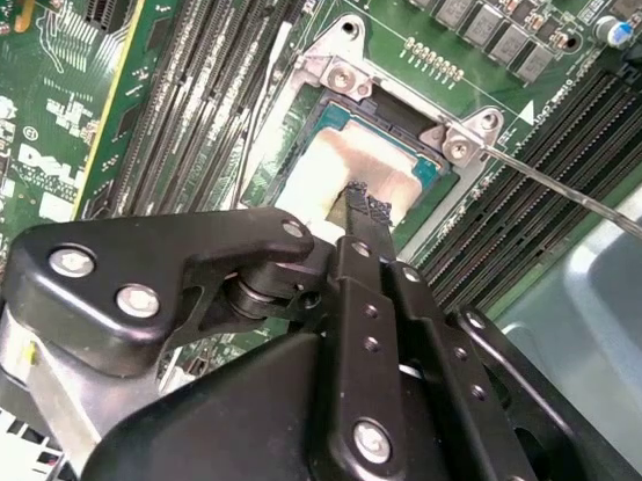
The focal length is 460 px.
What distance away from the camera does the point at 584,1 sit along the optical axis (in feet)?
0.449

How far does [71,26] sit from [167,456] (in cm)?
14.6

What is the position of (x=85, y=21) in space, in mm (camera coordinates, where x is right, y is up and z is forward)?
(-70, 65, 137)

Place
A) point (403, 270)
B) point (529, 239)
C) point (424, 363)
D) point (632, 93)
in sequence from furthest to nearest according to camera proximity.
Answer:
1. point (529, 239)
2. point (632, 93)
3. point (403, 270)
4. point (424, 363)

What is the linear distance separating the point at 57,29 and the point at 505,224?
0.550 ft

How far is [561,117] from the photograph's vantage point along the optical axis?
15.0 centimetres

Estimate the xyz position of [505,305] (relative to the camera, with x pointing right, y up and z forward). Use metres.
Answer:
(0.080, -0.028, 0.197)

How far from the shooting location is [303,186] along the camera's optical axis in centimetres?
16.5

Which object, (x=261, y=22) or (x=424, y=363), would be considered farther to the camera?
(x=261, y=22)

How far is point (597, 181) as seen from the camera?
0.164 metres

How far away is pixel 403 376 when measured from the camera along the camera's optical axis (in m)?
0.091

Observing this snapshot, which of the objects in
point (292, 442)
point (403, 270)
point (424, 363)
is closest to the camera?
point (292, 442)

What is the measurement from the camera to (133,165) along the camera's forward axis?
0.547ft

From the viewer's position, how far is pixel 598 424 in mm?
142

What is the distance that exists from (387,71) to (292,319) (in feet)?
0.287

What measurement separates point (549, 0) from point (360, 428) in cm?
13.7

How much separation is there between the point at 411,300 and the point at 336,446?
60mm

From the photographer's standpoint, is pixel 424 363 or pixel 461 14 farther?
pixel 461 14

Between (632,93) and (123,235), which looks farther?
(632,93)

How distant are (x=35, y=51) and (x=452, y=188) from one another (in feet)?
0.492

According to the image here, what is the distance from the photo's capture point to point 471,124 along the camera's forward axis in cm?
15.7

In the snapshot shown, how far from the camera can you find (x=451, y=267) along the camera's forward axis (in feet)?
0.617

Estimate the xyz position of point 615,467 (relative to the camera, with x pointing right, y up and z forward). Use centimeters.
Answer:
(5.7, -4.4, 8.8)
